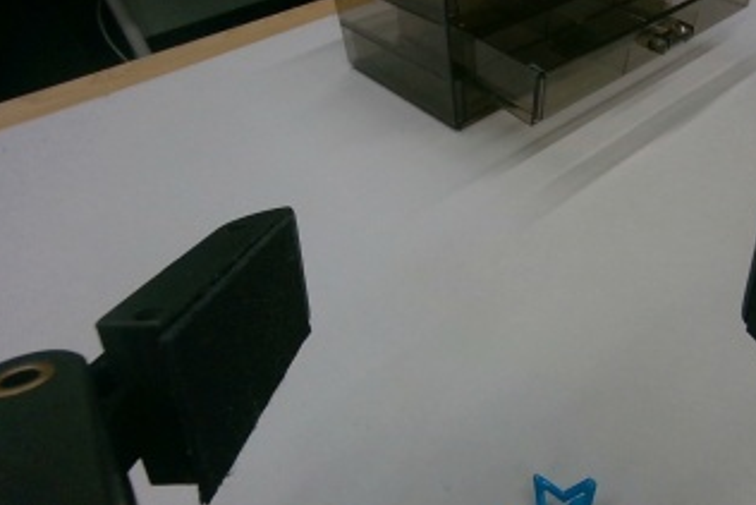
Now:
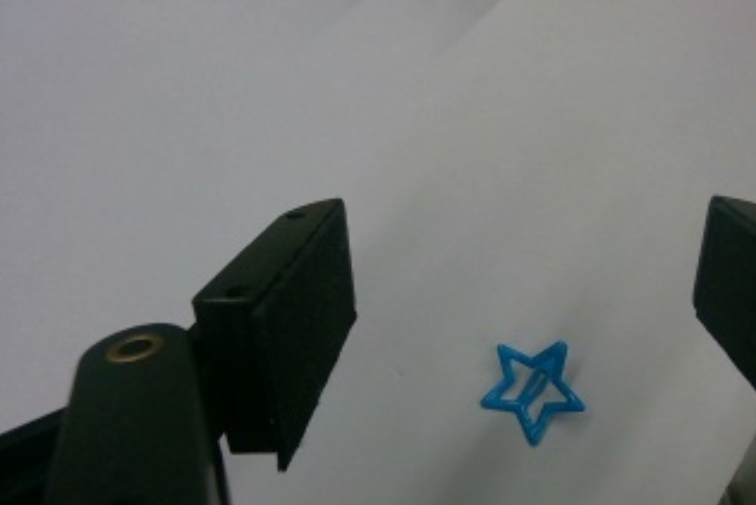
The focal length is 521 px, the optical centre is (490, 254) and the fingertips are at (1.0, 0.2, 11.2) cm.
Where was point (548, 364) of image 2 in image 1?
[578, 500]
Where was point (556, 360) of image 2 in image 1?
[585, 497]
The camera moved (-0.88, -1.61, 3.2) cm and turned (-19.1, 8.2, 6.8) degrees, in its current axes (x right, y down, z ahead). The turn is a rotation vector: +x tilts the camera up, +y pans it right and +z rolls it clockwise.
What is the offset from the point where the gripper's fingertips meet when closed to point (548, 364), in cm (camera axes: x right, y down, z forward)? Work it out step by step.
In image 1: (578, 500)
Lens distortion: small
With the camera's turn undone = (578, 500) rotated by (19.1, -8.2, -6.8) degrees = (514, 302)
Parallax in y = 302 - 364 = -62 px
Pixels from centre = 302 - 254 = 48 px
Depth = (focal length · move down - pixels from centre · move ahead) / parallax = (521 · (-1.61) - 48 · 3.2) / (-62) = (-838.81 - 153.6) / (-62) = -992.41 / (-62) = 16.0 cm
Right of the camera = (x - centre x) · depth / focal length = (548 - 490) · 16.0 / 521 = 1.8 cm
Down from the camera = (y - centre y) · depth / focal length = (364 - 254) · 16.0 / 521 = 3.4 cm
Offset = (right, down, depth) - fingertips = (1.8, 3.4, 16.0) - (1.0, 0.2, 11.2) = (0.8, 3.2, 4.8) cm
Is that point where the fingertips would close? no
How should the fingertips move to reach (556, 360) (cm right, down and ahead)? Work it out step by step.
In image 1: (585, 497)
Lens distortion: small
With the camera's turn undone = (585, 497) rotated by (19.1, -8.2, -6.8) degrees = (520, 299)
Parallax in y = 299 - 360 = -61 px
Pixels from centre = 299 - 254 = 45 px
Depth = (focal length · move down - pixels from centre · move ahead) / parallax = (521 · (-1.61) - 45 · 3.2) / (-61) = (-838.81 - 144) / (-61) = -982.81 / (-61) = 16.1 cm
Right of the camera = (x - centre x) · depth / focal length = (556 - 490) · 16.1 / 521 = 2.0 cm
Down from the camera = (y - centre y) · depth / focal length = (360 - 254) · 16.1 / 521 = 3.3 cm
Offset = (right, down, depth) - fingertips = (2.0, 3.3, 16.1) - (1.0, 0.2, 11.2) = (1.0, 3.1, 4.9) cm
Is that point where the fingertips would close? no
